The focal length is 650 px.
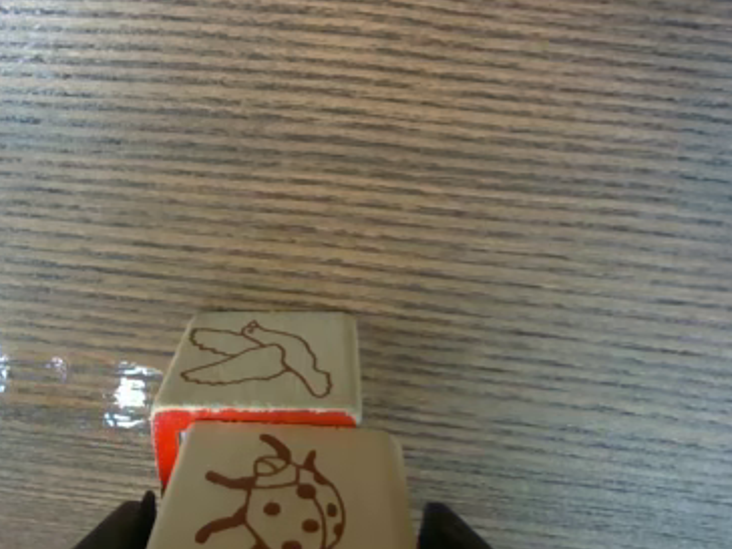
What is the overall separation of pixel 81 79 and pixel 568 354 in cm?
9.5

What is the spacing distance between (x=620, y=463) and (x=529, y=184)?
0.198 feet

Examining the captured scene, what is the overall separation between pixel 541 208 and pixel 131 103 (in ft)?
0.223

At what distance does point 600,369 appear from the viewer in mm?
123

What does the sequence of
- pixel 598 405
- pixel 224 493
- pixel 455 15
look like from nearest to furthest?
pixel 224 493
pixel 455 15
pixel 598 405

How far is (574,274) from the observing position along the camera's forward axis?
0.115 metres

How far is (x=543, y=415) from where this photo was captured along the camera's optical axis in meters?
0.126

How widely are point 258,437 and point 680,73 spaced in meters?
0.081

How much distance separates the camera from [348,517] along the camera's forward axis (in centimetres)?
7.5

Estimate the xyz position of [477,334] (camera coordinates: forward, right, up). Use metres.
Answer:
(0.119, 0.019, -0.011)

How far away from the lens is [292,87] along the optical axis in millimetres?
101

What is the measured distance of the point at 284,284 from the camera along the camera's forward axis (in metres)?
0.114

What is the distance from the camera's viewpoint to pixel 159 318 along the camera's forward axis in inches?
4.53

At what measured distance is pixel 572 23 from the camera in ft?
0.326

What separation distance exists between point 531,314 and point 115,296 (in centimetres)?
7.4

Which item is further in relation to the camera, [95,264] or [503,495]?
[503,495]

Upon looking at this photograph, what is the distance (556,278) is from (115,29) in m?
0.082

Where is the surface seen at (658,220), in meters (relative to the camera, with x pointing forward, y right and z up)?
(0.112, 0.047, 0.009)

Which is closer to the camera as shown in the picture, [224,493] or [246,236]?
[224,493]

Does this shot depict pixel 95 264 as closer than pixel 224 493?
No

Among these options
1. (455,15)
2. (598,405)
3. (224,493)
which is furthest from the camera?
(598,405)

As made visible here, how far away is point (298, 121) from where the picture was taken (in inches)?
4.05

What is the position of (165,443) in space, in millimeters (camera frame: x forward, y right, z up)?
(88, -28, -24)
